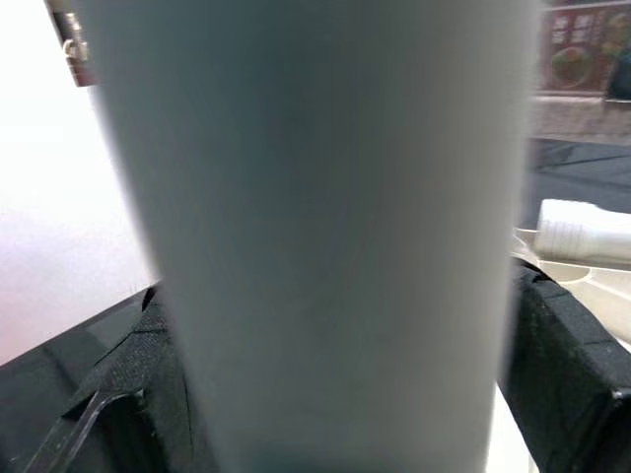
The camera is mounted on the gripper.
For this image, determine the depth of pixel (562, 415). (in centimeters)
6.5cm
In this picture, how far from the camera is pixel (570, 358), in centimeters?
6.2cm
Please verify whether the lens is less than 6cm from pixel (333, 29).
yes
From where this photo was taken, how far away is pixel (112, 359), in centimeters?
6.5cm
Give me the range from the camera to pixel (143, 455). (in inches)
2.5in
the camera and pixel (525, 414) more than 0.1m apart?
no
